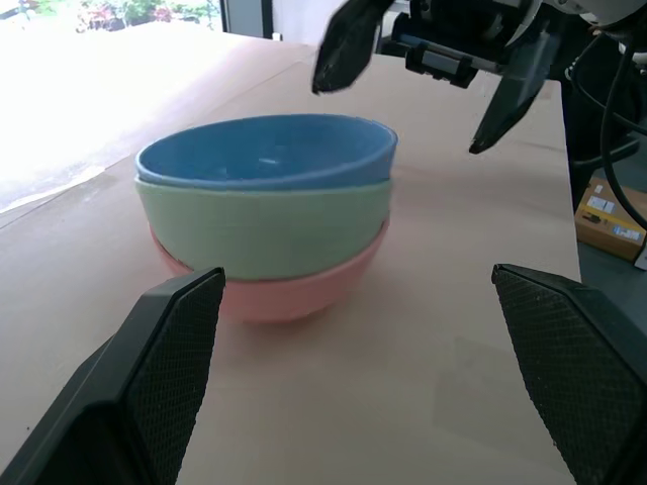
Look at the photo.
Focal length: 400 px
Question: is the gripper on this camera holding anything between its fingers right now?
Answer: No, nothing is gripped between the fingers.

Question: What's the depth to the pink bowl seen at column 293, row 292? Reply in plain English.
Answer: 6.7 inches.

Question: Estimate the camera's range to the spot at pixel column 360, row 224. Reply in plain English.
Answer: 6.7 inches or so.

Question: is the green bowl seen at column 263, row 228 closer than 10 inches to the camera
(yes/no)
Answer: yes

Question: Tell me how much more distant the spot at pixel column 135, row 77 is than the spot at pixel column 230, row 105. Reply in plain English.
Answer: Just about 2.8 inches.

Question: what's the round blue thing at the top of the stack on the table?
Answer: It's a bowl.

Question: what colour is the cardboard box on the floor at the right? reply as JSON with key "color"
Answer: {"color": "brown"}

